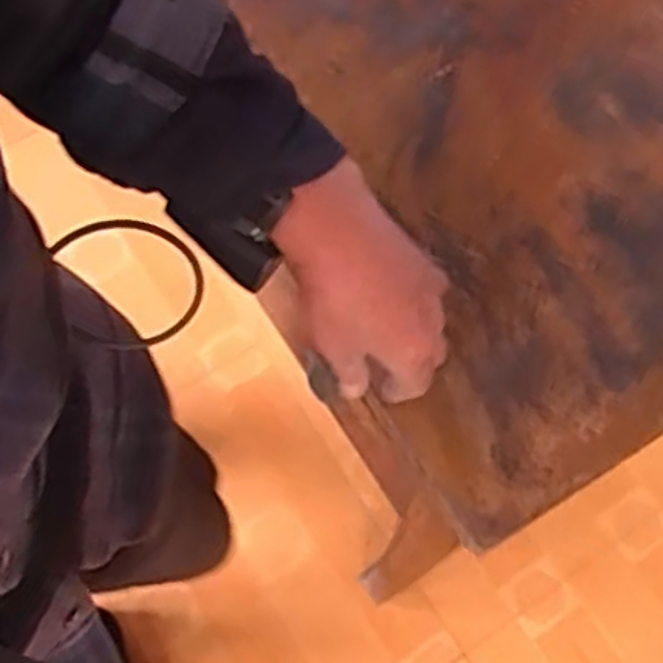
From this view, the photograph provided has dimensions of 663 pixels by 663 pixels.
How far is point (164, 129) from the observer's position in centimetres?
43.4

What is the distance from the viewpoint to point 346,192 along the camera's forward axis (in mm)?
475

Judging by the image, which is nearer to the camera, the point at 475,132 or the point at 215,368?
the point at 475,132

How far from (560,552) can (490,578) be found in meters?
0.12

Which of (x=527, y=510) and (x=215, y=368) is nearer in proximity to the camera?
(x=527, y=510)

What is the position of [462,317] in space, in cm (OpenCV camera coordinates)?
(9.9, -1.1, 66.9)

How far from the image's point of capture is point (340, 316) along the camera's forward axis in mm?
493

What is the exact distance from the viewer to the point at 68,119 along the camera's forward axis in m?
0.44

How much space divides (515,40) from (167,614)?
978 mm

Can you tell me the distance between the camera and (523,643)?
53.41 inches

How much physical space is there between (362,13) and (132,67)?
1.362 ft

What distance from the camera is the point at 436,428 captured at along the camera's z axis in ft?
2.08

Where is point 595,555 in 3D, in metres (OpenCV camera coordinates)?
(0.417, 0.352, 1.407)

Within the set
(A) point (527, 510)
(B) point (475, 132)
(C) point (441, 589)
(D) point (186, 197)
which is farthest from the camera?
(C) point (441, 589)

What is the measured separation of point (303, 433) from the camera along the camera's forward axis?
56.16 inches

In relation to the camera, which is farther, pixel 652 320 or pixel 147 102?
pixel 652 320

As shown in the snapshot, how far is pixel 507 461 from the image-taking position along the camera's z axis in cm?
62.9

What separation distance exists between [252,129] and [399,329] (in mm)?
141

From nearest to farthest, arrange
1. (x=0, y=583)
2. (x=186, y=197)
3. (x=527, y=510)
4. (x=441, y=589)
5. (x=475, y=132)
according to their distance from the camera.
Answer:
(x=0, y=583) → (x=186, y=197) → (x=527, y=510) → (x=475, y=132) → (x=441, y=589)

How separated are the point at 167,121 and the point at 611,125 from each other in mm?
441

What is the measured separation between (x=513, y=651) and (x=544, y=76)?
924mm

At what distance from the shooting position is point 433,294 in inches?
20.86

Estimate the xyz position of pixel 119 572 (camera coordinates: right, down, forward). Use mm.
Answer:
(-162, 184, 693)
